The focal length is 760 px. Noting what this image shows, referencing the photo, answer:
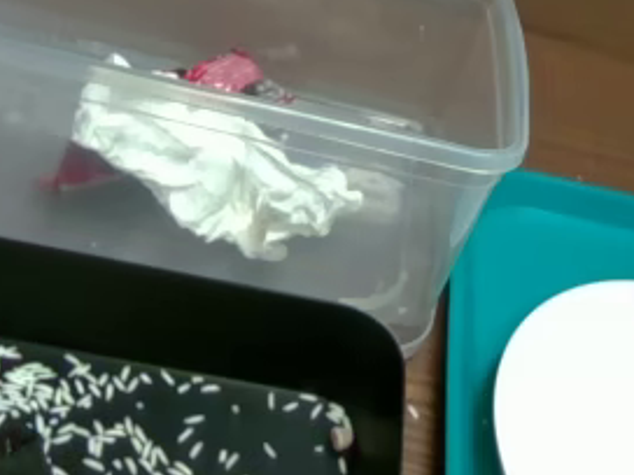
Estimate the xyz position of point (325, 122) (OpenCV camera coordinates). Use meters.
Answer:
(0.003, -0.037, 0.242)

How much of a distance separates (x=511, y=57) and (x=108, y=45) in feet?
0.788

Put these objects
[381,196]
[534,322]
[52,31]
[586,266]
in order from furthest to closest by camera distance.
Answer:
[52,31] → [586,266] → [534,322] → [381,196]

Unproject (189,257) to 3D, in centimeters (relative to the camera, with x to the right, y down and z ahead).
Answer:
(-4.7, 0.7, 29.9)

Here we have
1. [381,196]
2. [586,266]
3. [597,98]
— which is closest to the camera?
[381,196]

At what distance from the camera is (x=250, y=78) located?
0.388 m

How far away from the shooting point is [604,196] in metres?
0.399

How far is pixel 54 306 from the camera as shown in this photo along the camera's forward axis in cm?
27.9

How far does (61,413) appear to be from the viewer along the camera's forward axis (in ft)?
0.880

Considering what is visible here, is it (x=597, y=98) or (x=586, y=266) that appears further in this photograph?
(x=597, y=98)

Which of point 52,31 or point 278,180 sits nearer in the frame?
point 278,180

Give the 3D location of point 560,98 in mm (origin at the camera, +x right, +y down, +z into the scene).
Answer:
(171, -97, 512)

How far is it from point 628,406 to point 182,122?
0.680 ft

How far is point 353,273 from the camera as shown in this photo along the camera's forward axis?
0.964ft

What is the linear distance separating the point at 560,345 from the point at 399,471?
11.2 centimetres

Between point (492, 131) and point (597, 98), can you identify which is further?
point (597, 98)

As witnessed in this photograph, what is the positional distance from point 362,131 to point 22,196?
5.28 inches

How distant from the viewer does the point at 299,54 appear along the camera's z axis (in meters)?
0.419

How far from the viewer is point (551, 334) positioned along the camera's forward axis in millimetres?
308

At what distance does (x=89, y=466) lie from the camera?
256 millimetres

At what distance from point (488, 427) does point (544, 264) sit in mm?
111

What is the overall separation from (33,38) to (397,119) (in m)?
0.204

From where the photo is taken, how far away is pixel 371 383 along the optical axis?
0.895ft
